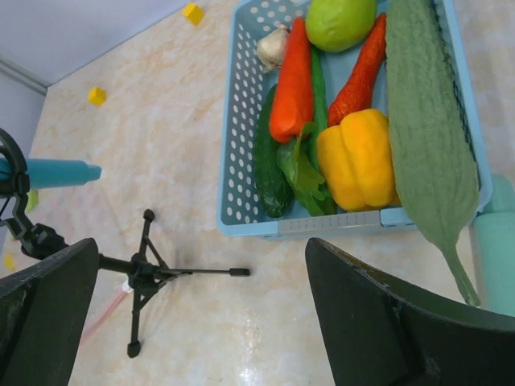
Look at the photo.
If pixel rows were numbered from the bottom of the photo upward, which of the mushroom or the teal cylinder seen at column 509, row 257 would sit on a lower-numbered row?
the teal cylinder
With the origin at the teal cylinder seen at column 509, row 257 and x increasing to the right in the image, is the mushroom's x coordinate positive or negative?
negative
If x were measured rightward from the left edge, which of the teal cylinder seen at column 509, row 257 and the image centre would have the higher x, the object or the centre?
the object
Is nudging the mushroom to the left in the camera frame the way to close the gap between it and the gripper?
yes
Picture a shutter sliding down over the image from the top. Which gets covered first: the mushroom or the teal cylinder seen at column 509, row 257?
the mushroom
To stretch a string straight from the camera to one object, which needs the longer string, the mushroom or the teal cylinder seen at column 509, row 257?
the mushroom
